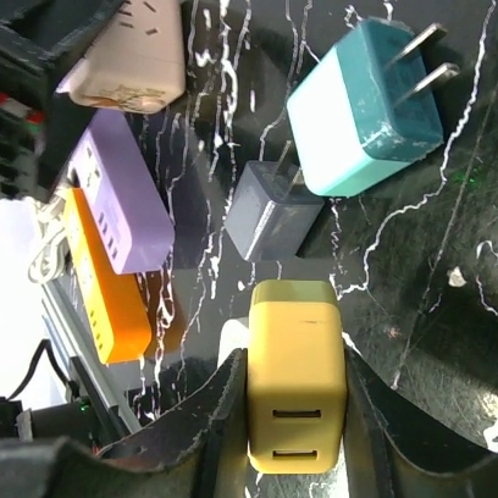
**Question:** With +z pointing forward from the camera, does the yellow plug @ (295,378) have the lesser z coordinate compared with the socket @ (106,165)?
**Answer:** yes

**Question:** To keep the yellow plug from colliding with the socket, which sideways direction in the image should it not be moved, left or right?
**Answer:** left

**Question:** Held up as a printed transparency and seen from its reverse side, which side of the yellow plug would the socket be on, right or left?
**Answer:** right

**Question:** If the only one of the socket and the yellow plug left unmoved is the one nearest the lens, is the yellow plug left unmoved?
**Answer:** yes

